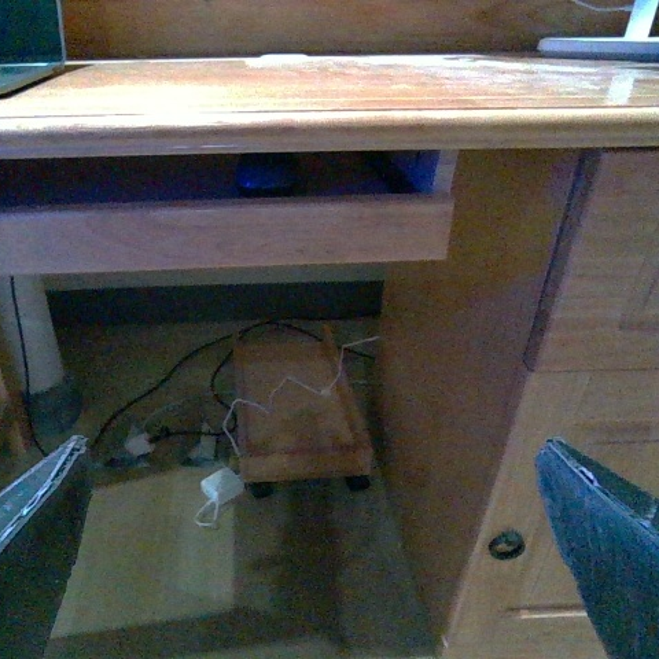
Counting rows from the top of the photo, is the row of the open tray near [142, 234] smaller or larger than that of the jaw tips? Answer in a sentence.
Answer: The row number is smaller for the open tray near [142, 234].
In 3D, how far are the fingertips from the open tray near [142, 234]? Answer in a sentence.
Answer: The open tray near [142, 234] sits 32.8cm from the gripper's fingertips.
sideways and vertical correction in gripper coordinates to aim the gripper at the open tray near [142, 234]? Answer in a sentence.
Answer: The sideways and vertical offset from the gripper's axis to the open tray near [142, 234] is 9.9cm to the left and 6.5cm down.
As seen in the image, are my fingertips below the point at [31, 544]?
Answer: No.
